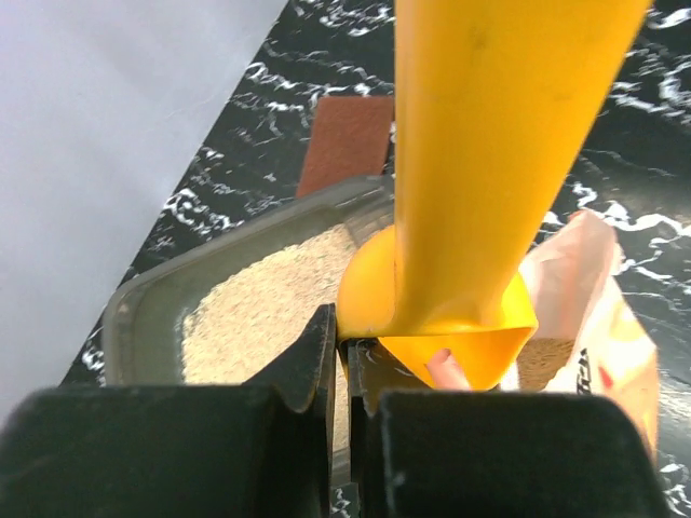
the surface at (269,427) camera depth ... 3 cm
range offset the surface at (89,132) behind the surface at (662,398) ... 10 cm
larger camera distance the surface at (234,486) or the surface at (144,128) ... the surface at (144,128)
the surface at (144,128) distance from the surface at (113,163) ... 6 cm
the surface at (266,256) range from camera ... 49 cm
